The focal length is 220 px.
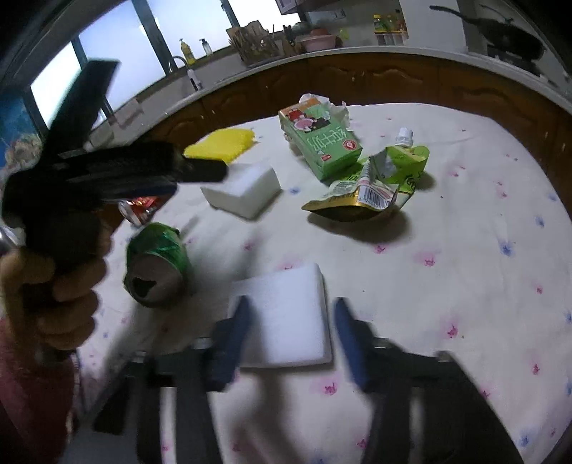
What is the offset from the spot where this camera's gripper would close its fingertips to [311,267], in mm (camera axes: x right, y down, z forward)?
(12, -23, 5)

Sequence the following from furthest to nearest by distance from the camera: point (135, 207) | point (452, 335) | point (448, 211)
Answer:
point (135, 207) > point (448, 211) > point (452, 335)

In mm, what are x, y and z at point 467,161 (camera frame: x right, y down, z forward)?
(197, -93, 173)

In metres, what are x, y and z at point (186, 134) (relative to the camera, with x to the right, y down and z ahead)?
(-0.595, -0.634, 1.040)

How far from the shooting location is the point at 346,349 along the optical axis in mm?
93

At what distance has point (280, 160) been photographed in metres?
0.27

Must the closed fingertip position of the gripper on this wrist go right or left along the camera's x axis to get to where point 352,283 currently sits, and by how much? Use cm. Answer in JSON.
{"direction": "right", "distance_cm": 3.9}

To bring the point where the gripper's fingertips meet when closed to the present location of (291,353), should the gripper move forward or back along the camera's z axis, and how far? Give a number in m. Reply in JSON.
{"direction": "back", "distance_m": 0.027}

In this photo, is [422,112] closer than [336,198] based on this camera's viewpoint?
No

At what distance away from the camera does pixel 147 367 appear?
62mm

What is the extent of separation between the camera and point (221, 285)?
6.61 inches

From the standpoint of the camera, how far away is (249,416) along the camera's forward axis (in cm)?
9.9

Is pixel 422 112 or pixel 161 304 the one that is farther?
pixel 422 112

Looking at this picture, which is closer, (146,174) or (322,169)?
(146,174)

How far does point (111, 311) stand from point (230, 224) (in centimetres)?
18.5

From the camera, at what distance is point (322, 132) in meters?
0.20

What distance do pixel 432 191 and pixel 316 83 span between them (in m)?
1.35

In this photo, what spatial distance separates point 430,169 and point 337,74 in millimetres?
1129

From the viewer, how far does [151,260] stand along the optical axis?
0.15m

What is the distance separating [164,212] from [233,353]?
273 mm

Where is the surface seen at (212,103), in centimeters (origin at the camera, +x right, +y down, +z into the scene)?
(-43.9, -80.5, 100.6)

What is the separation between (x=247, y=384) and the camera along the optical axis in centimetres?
11.3

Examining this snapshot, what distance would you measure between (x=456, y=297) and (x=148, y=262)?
0.23 metres

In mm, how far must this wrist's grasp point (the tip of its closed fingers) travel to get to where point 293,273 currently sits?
20

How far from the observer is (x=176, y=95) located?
120.1 cm

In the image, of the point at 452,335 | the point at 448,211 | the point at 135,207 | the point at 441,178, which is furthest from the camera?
the point at 135,207

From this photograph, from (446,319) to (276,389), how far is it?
10.8 cm
